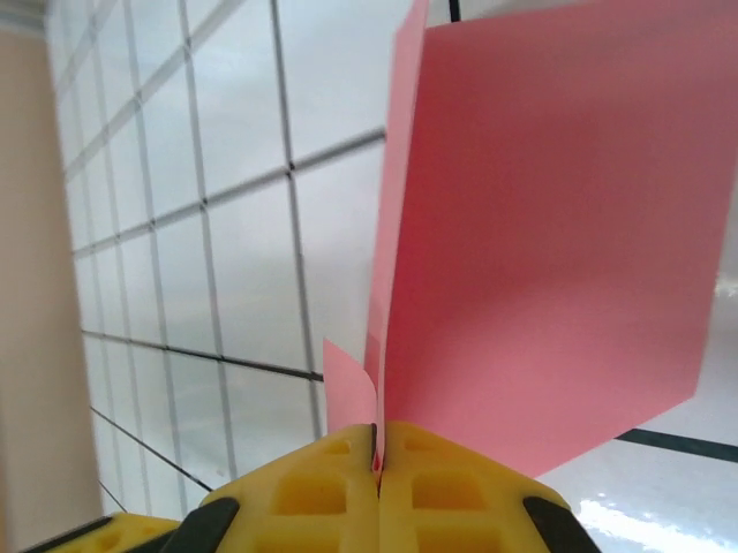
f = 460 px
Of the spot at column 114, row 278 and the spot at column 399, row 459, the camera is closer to the spot at column 399, row 459.
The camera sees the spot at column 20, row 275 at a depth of 57.8 centimetres.
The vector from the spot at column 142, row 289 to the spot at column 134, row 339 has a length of 6.3 centimetres.
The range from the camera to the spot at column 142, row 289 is 39.5 centimetres.
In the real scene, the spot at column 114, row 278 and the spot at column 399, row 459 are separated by 46.6 centimetres, point to point.
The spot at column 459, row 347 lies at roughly 14.8 centimetres from the camera.
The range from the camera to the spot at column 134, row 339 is 42.9 centimetres.
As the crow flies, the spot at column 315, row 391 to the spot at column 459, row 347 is 9.6 centimetres.
